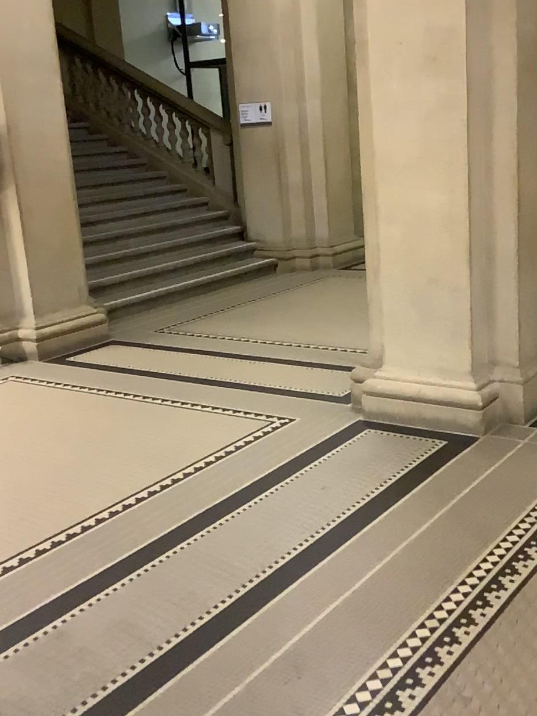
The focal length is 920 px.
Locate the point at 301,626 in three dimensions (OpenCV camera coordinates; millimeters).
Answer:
(108, 875, 3044)

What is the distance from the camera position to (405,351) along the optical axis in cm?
490

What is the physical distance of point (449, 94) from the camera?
4.38 m

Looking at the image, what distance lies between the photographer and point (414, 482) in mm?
4097

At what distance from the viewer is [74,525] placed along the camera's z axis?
12.9ft

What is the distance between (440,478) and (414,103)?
1821mm

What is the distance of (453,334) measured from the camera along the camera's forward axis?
15.4 feet

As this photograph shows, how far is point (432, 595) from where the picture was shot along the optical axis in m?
3.16

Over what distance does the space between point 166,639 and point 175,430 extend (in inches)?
80.7

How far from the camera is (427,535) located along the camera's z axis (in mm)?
3608

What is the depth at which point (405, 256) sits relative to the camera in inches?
186

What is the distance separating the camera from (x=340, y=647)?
9.52 ft

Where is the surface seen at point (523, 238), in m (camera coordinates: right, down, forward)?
(1.30, -0.61, 4.63)

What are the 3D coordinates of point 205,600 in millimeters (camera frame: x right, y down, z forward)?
(-218, 842, 3256)
